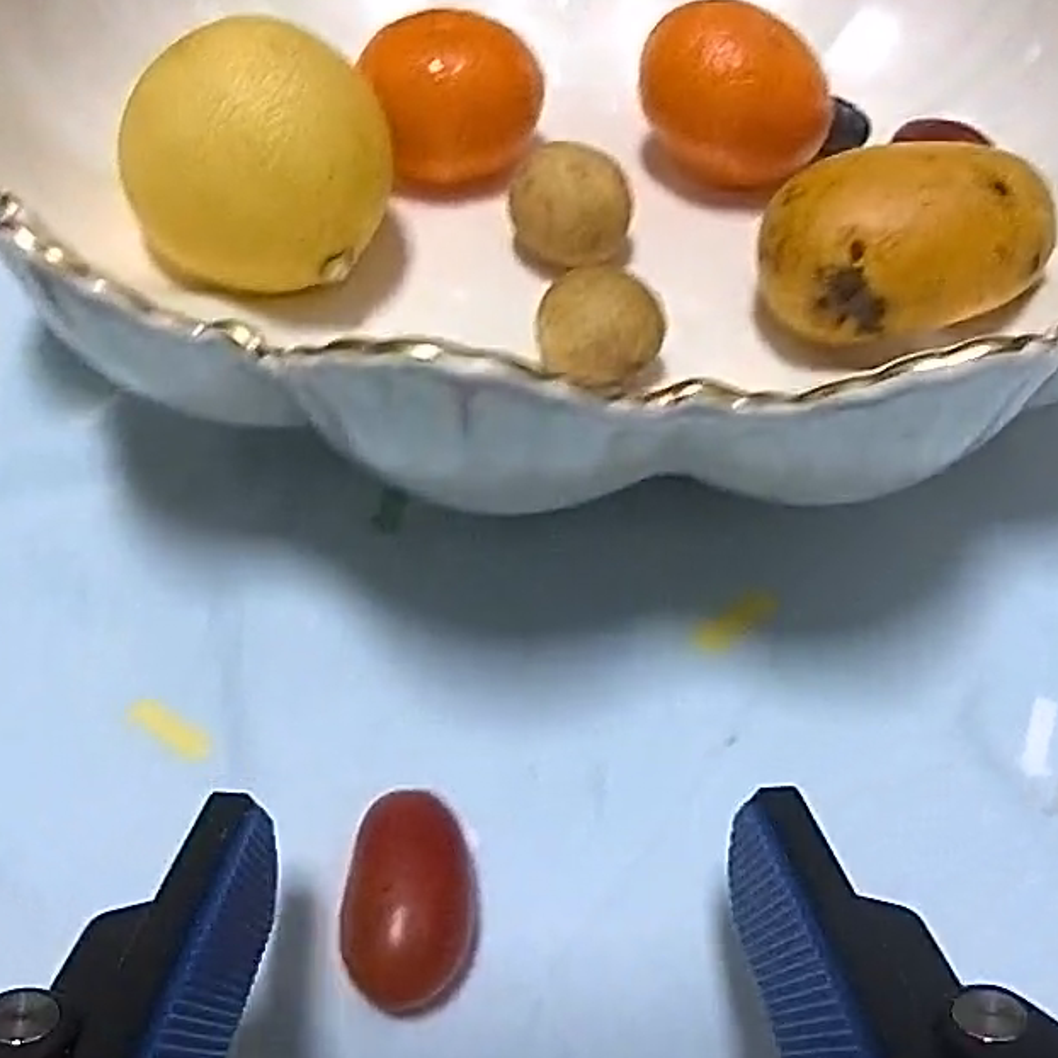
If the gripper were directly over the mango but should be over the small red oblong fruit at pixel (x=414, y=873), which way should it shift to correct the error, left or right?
Left

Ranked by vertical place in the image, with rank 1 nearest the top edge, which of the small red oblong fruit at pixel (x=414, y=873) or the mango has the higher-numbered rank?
The small red oblong fruit

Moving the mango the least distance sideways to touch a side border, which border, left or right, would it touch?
Right

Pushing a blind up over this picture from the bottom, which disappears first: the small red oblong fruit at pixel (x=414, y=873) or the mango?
The small red oblong fruit

